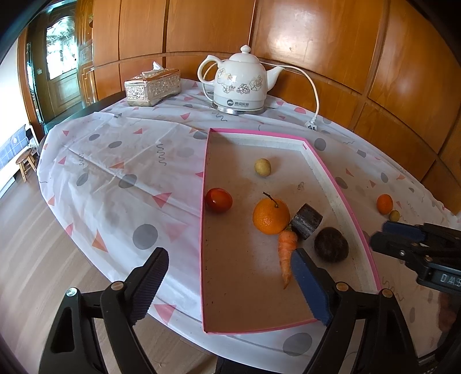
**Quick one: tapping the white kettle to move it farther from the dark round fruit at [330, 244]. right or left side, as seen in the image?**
right

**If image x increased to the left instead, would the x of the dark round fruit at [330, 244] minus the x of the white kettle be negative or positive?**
negative

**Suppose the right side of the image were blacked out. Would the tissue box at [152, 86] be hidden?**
no

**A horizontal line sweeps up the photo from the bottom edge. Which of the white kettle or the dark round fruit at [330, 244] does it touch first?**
the dark round fruit

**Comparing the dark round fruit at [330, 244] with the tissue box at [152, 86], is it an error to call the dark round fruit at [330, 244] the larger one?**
yes

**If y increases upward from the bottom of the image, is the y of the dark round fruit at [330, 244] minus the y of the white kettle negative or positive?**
negative

